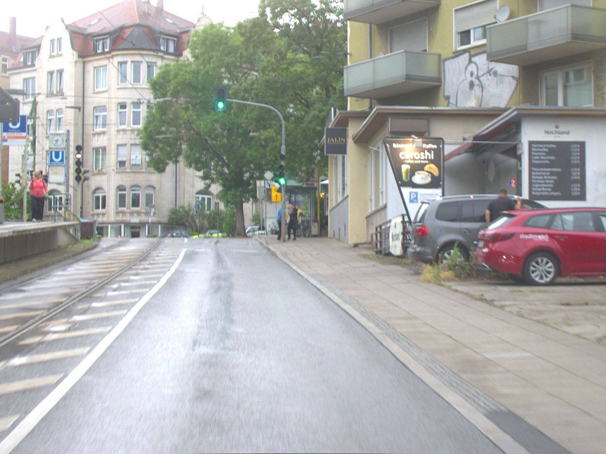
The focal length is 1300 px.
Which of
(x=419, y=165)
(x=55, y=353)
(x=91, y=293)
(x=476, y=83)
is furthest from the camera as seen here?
(x=476, y=83)

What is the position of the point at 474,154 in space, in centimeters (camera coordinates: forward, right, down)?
(4043, 532, -224)

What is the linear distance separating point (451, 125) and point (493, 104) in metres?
2.72

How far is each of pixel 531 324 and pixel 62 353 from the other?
20.8 ft

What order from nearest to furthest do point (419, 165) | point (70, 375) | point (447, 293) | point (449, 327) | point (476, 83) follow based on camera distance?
point (70, 375) → point (449, 327) → point (447, 293) → point (419, 165) → point (476, 83)

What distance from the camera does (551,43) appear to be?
37756 mm

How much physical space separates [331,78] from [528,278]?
1347 inches

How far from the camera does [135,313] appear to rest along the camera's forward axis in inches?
675

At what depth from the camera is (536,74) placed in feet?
133

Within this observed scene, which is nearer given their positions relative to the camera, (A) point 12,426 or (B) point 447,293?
(A) point 12,426

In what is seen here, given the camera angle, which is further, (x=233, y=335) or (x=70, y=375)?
(x=233, y=335)

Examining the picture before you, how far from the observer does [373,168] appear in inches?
1874

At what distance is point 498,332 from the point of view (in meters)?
15.4

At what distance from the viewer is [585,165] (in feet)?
110

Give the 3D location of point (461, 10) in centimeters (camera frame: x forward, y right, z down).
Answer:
(4406, 538, -732)

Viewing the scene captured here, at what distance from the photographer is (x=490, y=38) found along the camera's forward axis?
141ft

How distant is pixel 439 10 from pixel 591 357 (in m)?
33.5

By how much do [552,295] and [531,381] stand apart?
33.3ft

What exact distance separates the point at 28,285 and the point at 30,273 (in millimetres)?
3600

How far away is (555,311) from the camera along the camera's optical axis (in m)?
17.8

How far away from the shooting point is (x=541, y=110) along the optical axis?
33.1 m

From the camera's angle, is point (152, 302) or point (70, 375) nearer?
point (70, 375)

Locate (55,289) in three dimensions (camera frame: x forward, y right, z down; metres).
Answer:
(21.28, -4.07, 1.03)
